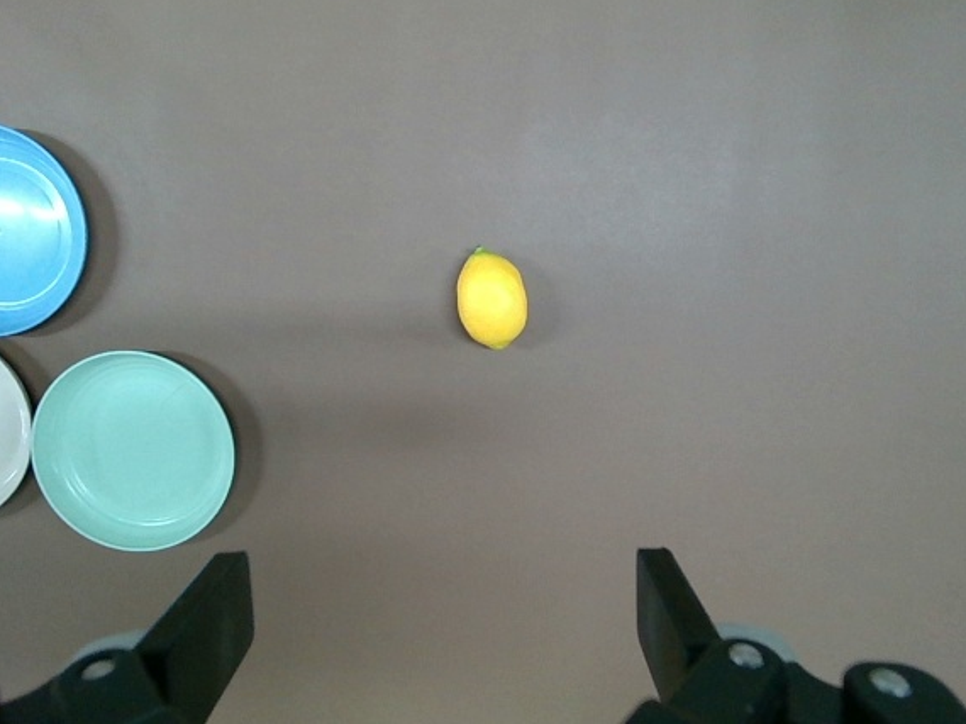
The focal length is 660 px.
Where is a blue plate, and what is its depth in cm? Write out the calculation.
Pixel: (12, 206)
Opposite edges: (14, 131), (14, 333)
Span in the image = 333 - 131 = 202 px
Real span ≈ 18.8 cm
Distance = focal length * real span / span in the image = 660 * 18.8 / 202 = 61.4 cm
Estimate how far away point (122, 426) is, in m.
0.640
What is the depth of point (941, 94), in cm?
58.3
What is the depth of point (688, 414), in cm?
62.5
